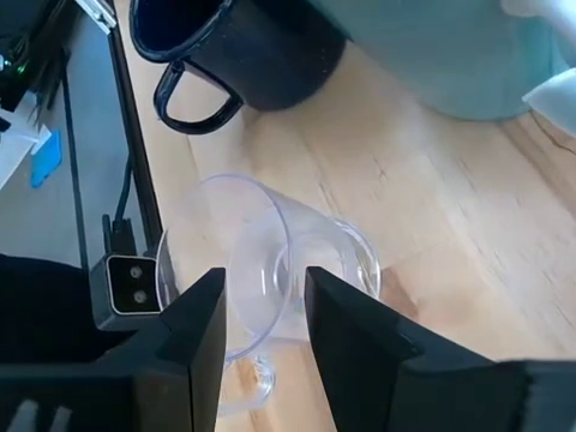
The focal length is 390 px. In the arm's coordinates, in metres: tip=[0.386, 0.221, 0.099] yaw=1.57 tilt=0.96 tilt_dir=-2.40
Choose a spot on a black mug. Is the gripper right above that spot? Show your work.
Black mug: pixel (262, 47)
Spot straight below the gripper: (409, 303)
Gap right in the picture ≈ -0.032 m
Gap up in the picture ≈ 0.122 m
Picture right, in the arm's axes = (cos(yaw), sin(yaw)) = (cos(1.57), sin(1.57)) = (0.001, 1.000)
Picture up, in the arm's axes = (-sin(yaw), cos(yaw)) = (-1.000, 0.001)
Move = gap right × picture right + gap up × picture up = -0.032 × (0.001, 1.000) + 0.122 × (-1.000, 0.001) = (-0.122, -0.032) m
Goal = tip + move = (0.386, 0.221) + (-0.122, -0.032) = (0.264, 0.189) m
Length of the move = √((-0.122)² + (-0.032)²) = 0.126 m
Lined up (within 0.02 m)? 0.126 ≥ 0.02, so no
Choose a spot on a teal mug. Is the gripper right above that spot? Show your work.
Teal mug: pixel (485, 55)
Spot straight below the gripper: (409, 303)
Gap right in the picture ≈ 0.056 m
Gap up in the picture ≈ 0.064 m
Picture right, in the arm's axes = (cos(yaw), sin(yaw)) = (cos(1.57), sin(1.57)) = (0.001, 1.000)
Picture up, in the arm's axes = (-sin(yaw), cos(yaw)) = (-1.000, 0.001)
Move = gap right × picture right + gap up × picture up = 0.056 × (0.001, 1.000) + 0.064 × (-1.000, 0.001) = (-0.064, 0.056) m
Goal = tip + move = (0.386, 0.221) + (-0.064, 0.056) = (0.322, 0.277) m
Length of the move = √((-0.064)² + 0.056²) = 0.085 m
Lined up (within 0.02 m)? 0.085 ≥ 0.02, so no
